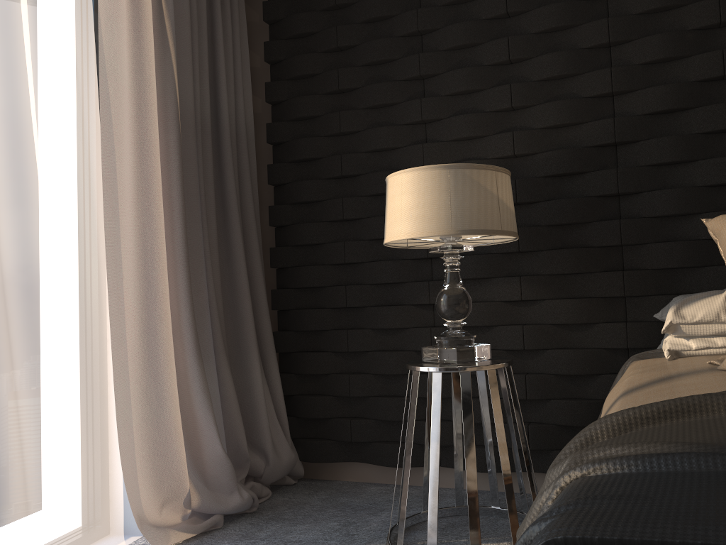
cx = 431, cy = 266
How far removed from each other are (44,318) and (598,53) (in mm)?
2164

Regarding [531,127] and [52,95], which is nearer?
[52,95]

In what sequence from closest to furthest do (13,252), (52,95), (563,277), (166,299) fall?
(13,252)
(52,95)
(166,299)
(563,277)

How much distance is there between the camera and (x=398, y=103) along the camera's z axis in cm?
278

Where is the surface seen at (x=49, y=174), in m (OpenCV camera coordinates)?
(-1.17, -0.28, 1.91)

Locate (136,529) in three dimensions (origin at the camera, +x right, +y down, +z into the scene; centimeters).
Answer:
(-109, 97, 229)

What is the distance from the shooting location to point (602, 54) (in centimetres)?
249

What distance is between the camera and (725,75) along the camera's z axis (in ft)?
7.56

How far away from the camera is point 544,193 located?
8.32ft

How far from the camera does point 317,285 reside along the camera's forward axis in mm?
2865

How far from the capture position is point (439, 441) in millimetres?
1919

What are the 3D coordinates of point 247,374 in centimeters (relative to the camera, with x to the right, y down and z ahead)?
(-78, 46, 264)

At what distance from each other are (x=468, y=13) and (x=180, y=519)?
2321mm

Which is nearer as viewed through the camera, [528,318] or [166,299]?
[166,299]

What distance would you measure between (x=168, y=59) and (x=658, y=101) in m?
1.86

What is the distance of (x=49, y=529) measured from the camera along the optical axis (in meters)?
1.84

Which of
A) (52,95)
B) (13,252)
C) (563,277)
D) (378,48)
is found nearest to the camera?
(13,252)

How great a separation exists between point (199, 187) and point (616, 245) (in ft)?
5.54

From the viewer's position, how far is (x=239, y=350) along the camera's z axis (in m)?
2.66

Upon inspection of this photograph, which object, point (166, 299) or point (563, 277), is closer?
point (166, 299)

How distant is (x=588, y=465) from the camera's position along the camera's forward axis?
2.66ft

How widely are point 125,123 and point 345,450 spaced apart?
163 centimetres

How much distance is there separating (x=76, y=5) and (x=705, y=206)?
2.29 meters
